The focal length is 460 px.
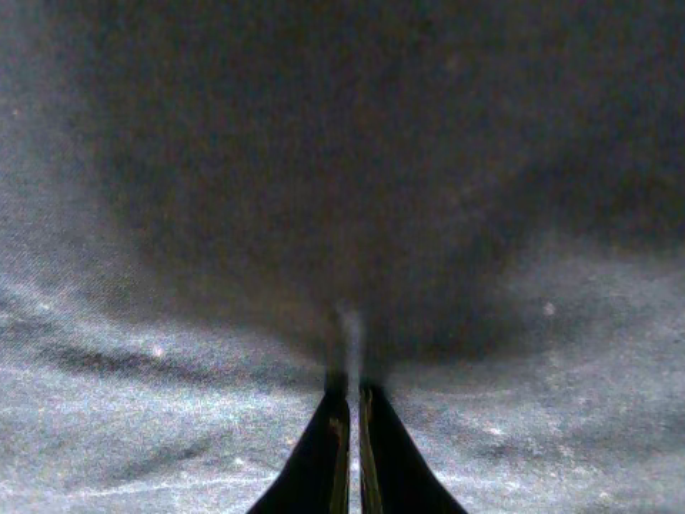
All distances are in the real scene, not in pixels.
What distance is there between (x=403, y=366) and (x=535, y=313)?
0.087 feet

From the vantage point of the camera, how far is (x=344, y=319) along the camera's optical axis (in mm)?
82

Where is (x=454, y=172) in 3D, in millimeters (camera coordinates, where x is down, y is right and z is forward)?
(-12, 16, 64)

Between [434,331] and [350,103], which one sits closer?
[350,103]

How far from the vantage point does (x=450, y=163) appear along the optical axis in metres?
0.063

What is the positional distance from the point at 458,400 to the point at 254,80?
0.235 feet

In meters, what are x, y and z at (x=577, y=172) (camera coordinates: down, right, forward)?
(-0.012, 0.032, 0.062)

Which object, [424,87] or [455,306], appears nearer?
[424,87]

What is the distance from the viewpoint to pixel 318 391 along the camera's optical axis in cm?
9.7

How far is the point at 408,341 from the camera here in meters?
0.085

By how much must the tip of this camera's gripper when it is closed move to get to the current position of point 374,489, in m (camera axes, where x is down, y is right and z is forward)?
(-0.004, 0.002, -0.033)

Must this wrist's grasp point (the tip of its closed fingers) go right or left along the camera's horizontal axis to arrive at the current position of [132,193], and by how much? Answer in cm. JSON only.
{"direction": "left", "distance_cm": 3.4}

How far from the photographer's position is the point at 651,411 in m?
0.094

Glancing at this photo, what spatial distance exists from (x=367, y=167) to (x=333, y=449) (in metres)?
0.043

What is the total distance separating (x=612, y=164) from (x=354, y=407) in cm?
6.7

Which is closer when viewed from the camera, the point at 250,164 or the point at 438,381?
the point at 250,164

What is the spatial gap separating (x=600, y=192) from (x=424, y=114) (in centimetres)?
2.7

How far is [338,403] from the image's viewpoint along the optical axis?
88 millimetres

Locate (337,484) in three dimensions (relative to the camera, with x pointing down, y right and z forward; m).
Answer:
(0.034, -0.001, 0.069)

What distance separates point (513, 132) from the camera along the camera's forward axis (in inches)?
2.38

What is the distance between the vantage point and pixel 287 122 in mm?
62

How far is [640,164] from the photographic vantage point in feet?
0.200

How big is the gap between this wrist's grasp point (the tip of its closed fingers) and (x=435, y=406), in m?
0.018
